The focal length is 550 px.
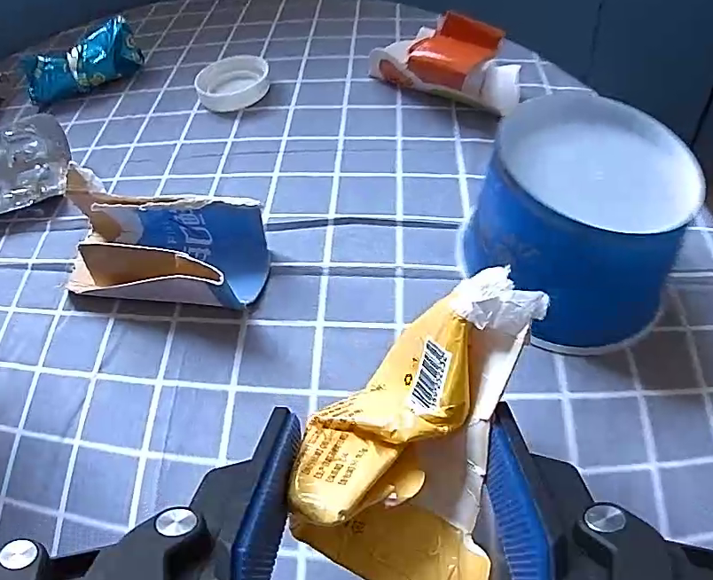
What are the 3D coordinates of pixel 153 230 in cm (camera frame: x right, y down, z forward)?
(-7.6, -2.2, 19.3)

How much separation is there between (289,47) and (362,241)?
162 mm

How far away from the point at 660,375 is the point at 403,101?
17.4cm

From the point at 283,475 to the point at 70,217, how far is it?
18.0 centimetres

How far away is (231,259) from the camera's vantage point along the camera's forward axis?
198 millimetres

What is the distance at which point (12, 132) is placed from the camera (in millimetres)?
223

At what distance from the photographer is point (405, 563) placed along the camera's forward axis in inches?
4.16

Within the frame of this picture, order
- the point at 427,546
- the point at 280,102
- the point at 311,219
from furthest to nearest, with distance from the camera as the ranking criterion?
the point at 280,102, the point at 311,219, the point at 427,546

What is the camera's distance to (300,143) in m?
0.24

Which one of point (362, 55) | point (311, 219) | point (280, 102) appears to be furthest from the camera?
point (362, 55)

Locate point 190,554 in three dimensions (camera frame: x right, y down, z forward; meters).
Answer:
(-0.025, 0.039, 0.072)

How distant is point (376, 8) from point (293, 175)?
17.4cm

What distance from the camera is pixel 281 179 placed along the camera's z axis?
22.8 centimetres

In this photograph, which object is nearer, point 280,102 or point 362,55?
point 280,102

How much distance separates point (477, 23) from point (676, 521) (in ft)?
0.73

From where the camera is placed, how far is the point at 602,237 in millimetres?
138

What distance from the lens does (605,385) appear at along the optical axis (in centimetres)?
16.2

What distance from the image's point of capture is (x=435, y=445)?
11.2cm

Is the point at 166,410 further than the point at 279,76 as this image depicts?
No

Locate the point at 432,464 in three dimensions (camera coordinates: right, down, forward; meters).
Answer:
(0.016, 0.037, 0.112)

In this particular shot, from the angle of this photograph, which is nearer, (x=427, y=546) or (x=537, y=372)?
(x=427, y=546)

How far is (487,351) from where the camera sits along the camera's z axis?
4.29 inches

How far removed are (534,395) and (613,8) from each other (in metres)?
0.61
